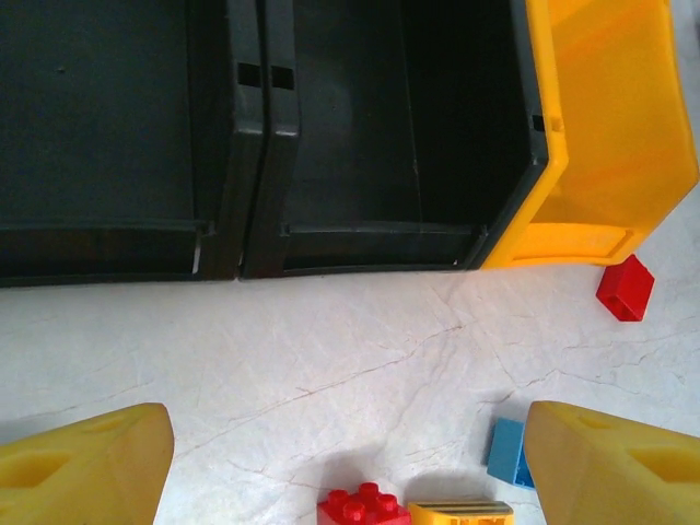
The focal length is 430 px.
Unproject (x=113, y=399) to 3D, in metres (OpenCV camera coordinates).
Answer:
(-0.091, 0.053, 0.167)

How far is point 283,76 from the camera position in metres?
0.129

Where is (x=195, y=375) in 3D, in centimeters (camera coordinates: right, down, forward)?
(-6.3, 4.8, 18.2)

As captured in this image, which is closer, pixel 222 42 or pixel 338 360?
pixel 222 42

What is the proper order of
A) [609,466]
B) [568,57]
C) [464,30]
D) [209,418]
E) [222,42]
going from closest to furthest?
1. [609,466]
2. [222,42]
3. [209,418]
4. [464,30]
5. [568,57]

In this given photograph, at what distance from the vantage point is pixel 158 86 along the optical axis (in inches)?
7.37

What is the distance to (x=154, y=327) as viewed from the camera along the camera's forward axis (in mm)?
177

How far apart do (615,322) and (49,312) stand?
1.125 ft

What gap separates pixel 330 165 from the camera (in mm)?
220

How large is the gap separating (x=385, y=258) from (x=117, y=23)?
0.507 feet

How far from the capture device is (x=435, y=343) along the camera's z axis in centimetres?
23.7

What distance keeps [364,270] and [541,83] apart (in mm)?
110

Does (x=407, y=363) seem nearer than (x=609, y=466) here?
No

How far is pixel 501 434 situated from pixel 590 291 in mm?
130

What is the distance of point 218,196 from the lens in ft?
0.468

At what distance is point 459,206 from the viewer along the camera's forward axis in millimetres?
220

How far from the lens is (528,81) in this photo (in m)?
0.181

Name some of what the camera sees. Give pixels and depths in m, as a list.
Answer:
- black bins [362,119]: 0.233 m
